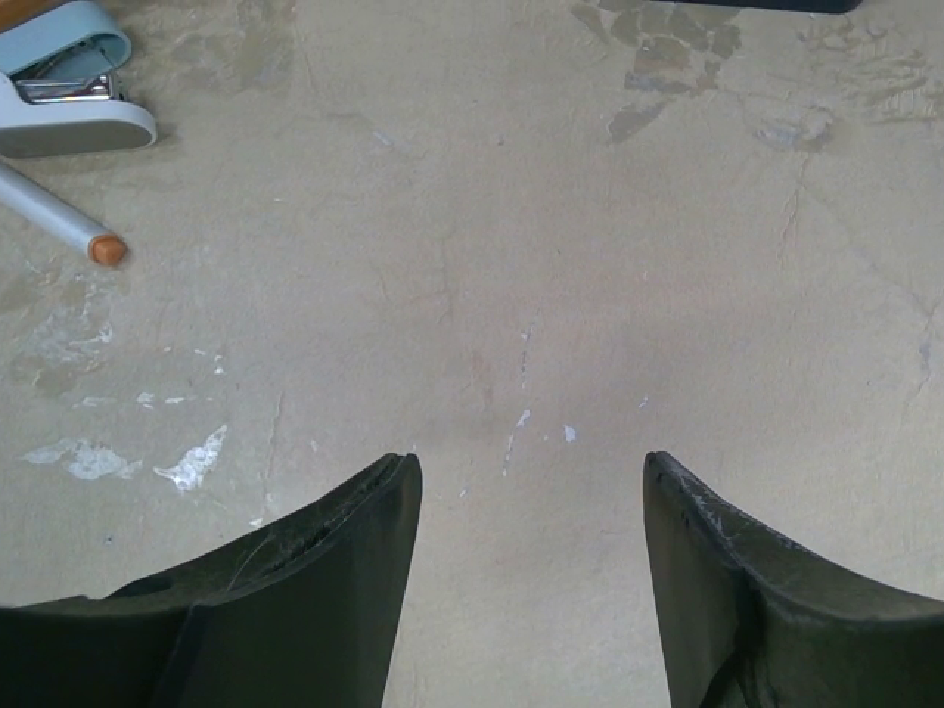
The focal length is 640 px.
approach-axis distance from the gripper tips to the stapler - 15.6 centimetres
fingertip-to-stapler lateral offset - 19.5 centimetres to the left
